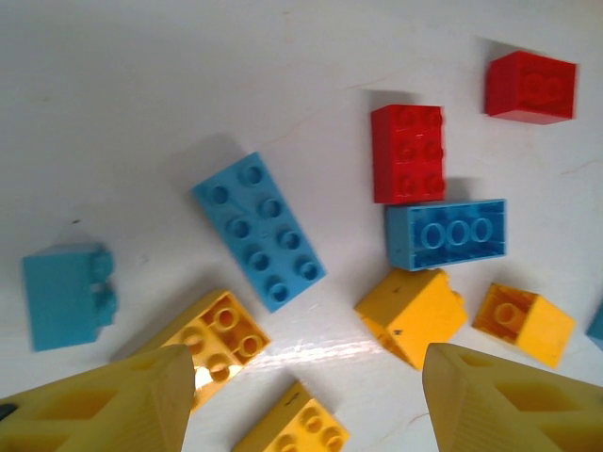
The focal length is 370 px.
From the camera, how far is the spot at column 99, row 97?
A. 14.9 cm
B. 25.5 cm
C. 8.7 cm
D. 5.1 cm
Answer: A
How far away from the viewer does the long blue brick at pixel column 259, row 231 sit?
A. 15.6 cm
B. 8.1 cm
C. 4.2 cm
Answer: A
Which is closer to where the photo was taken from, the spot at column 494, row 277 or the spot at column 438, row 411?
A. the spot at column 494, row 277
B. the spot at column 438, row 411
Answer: B
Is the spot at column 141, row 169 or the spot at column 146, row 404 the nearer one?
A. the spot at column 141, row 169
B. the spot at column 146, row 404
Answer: B
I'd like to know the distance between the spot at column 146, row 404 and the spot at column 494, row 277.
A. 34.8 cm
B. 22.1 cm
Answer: B
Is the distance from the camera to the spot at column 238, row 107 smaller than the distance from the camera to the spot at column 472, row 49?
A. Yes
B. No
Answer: A
